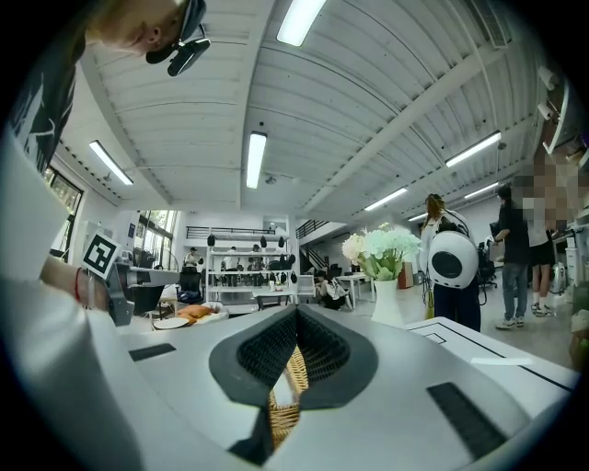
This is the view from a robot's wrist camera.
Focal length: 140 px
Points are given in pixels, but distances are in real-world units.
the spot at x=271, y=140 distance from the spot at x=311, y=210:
2.83 metres
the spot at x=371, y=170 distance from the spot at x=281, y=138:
1.98 metres
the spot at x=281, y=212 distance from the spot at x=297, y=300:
2.54 metres
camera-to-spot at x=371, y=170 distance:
2.61 metres
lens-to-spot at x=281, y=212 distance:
4.15 metres
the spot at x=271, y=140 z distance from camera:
1.90 metres
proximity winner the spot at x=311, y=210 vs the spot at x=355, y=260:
the spot at x=355, y=260
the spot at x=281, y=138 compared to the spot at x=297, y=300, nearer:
the spot at x=281, y=138
